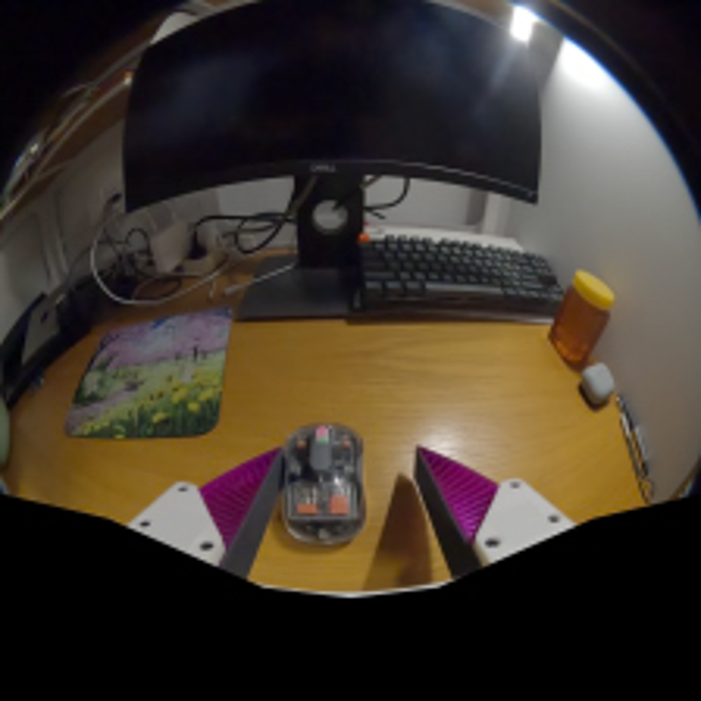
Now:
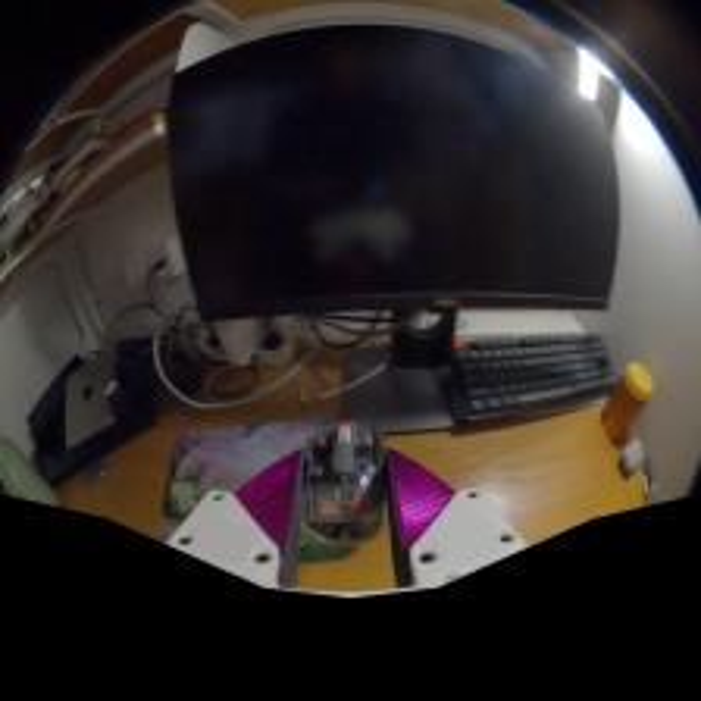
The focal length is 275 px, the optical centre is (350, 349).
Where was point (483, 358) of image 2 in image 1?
[388, 249]
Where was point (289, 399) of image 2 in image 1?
[199, 297]
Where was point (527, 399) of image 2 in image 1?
[438, 287]
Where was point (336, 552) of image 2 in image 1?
[195, 427]
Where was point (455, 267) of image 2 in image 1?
[331, 138]
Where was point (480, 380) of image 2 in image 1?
[380, 265]
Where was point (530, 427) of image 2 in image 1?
[448, 326]
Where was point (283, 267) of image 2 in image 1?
[187, 155]
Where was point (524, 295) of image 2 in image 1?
[413, 166]
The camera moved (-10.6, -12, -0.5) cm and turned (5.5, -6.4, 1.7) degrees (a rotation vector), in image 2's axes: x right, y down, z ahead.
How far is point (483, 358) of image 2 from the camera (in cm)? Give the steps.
Match in image 1: (388, 249)
Lens distortion: too large to triangulate
Estimated depth ≈ 37.3 cm
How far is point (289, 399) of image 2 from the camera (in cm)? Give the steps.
Match in image 1: (199, 297)
Lens distortion: too large to triangulate
Estimated depth ≈ 43.3 cm
